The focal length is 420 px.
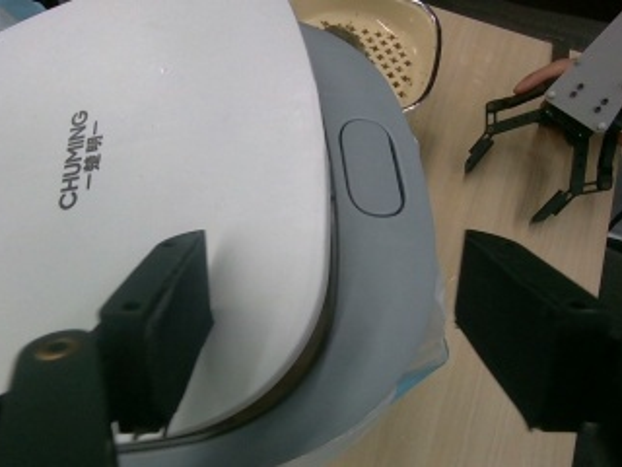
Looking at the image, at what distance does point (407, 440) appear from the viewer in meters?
0.346

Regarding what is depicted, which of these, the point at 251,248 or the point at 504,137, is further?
the point at 504,137

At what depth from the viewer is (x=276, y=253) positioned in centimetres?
10.3

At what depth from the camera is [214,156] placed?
12.5 centimetres

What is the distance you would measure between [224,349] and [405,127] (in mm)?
114

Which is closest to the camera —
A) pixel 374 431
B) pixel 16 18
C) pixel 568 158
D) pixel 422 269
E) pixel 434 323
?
pixel 422 269

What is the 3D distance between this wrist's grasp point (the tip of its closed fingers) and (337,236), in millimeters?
29

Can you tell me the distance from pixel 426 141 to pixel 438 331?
33.4 centimetres

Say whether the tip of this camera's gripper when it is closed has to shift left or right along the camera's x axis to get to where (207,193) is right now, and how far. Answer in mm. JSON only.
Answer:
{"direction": "left", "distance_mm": 34}

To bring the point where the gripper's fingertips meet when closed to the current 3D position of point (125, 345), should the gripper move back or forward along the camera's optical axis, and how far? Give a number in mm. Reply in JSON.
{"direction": "back", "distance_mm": 48}

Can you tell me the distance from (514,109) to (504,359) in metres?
0.444

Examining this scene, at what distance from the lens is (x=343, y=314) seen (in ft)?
0.432

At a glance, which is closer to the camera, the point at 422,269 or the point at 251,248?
the point at 251,248

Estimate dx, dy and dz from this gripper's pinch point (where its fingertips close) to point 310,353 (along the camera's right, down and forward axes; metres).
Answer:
(-0.005, 0.028, 0.013)

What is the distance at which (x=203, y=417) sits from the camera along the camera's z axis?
101mm

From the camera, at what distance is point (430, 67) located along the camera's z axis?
35.0cm

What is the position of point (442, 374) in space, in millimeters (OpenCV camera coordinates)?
(113, 122, 368)

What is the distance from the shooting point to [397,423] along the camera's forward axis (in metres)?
0.351

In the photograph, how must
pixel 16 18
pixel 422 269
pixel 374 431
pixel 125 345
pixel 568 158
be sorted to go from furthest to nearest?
pixel 568 158, pixel 374 431, pixel 16 18, pixel 422 269, pixel 125 345

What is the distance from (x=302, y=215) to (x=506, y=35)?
56.6 cm

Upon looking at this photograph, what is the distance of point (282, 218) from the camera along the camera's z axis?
109mm

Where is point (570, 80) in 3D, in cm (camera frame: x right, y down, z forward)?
(21.0, -12.4, 34.9)

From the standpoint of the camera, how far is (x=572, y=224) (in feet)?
1.432

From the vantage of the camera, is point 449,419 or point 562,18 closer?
point 449,419

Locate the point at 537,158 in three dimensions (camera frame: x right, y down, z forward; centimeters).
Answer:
(24.7, -8.2, 46.9)

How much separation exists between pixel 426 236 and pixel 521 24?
1621mm
